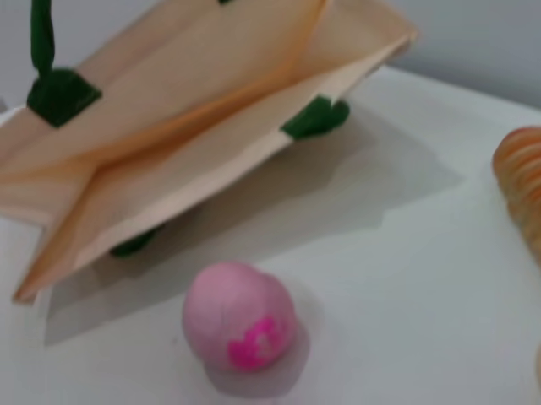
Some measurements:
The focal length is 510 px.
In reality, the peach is 64 mm wide.
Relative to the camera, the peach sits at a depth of 275 mm.
